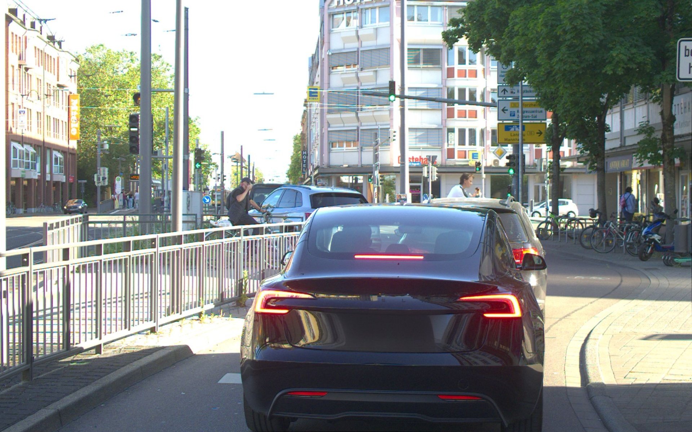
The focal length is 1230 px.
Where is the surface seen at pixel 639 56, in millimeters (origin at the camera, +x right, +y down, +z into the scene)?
(6521, -3409, 27240)

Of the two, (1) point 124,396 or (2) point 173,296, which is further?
(2) point 173,296

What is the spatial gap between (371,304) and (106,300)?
405 centimetres

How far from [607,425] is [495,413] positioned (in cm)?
184

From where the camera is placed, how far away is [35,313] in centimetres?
888

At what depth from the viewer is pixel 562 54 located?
95.0 ft

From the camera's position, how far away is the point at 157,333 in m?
11.7

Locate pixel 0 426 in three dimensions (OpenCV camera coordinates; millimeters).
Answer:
(-2038, 1270, 7339)

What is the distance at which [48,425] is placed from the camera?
751 cm

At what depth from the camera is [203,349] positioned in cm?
1134

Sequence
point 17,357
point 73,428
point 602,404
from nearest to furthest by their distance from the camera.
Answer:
1. point 73,428
2. point 17,357
3. point 602,404

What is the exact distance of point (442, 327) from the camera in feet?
22.4

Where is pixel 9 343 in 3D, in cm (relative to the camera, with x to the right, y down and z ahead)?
(-224, 88, 828)

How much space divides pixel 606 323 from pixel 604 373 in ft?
13.5

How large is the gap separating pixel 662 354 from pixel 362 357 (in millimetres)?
5628

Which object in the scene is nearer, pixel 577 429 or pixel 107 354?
pixel 577 429

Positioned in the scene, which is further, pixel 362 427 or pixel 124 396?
pixel 124 396

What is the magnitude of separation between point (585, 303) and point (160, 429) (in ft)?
33.1

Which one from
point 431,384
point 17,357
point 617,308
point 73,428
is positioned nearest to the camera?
point 431,384

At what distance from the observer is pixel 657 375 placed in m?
10.4

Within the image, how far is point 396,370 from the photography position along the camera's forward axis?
681 cm

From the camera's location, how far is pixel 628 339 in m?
13.0

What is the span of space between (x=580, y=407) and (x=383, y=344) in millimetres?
2718
